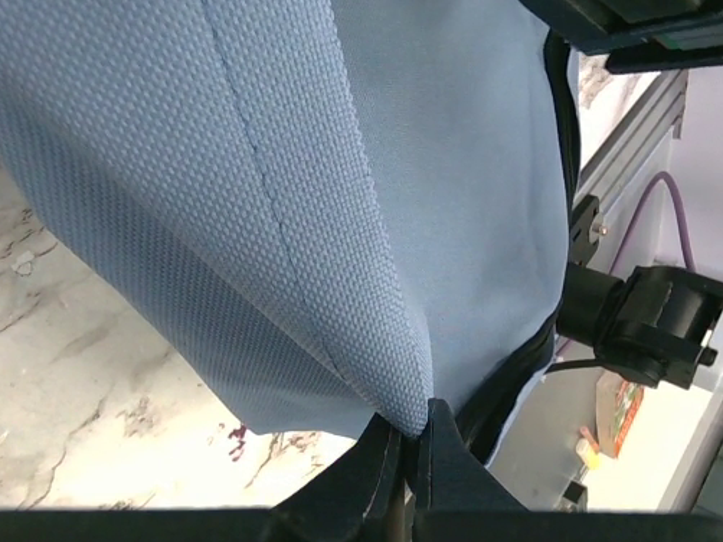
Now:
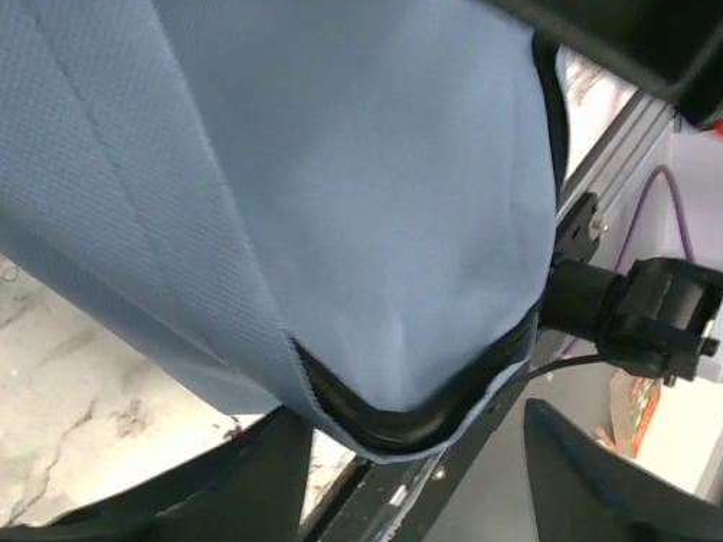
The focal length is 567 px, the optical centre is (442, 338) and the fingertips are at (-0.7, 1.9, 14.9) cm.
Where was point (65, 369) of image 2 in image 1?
[75, 368]
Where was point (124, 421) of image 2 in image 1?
[132, 420]
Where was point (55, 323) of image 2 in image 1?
[68, 320]
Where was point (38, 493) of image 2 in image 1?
[42, 494]
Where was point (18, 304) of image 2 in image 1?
[31, 300]
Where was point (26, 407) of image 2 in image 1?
[34, 406]
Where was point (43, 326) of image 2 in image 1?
[56, 323]
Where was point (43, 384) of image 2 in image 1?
[53, 382]
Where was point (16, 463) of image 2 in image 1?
[22, 463]
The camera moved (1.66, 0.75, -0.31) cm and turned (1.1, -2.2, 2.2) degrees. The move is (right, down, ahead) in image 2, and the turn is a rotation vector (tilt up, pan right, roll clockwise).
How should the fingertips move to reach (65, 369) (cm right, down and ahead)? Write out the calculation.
In image 1: (75, 368)
Lens distortion: small
With the camera's turn undone = (75, 368) rotated by (-1.1, 2.2, -2.2) degrees = (106, 391)
Parallax in x = 106 - 65 = 41 px
Pixels from centre = 106 - 442 = -336 px
Depth = (focal length * move right - pixels from centre * move ahead) / parallax = (567 * 1.66 - (-336) * (-0.31)) / 41 = (941.22 - 104.16) / 41 = 837.06 / 41 = 20.4 cm
Right of the camera ~ -13.8 cm
Down from the camera ~ 1.1 cm
From the fingertips = (right, down, depth) - fingertips = (-13.8, 1.1, 20.4) - (-0.7, 1.9, 14.9) = (-13.1, -0.8, 5.5) cm
Would the fingertips close on that exact spot? no
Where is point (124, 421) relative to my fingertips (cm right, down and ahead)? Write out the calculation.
In image 1: (132, 420)
Lens distortion: small
With the camera's turn undone = (132, 420) rotated by (-1.1, 2.2, -2.2) degrees = (162, 441)
Parallax in x = 162 - 124 = 38 px
Pixels from centre = 162 - 442 = -280 px
Depth = (focal length * move right - pixels from centre * move ahead) / parallax = (567 * 1.66 - (-280) * (-0.31)) / 38 = (941.22 - 86.8) / 38 = 854.42 / 38 = 22.5 cm
Right of the camera ~ -12.8 cm
Down from the camera ~ 3.3 cm
From the fingertips = (right, down, depth) - fingertips = (-12.8, 3.3, 22.5) - (-0.7, 1.9, 14.9) = (-12.1, 1.4, 7.6) cm
Would the fingertips close on that exact spot? no
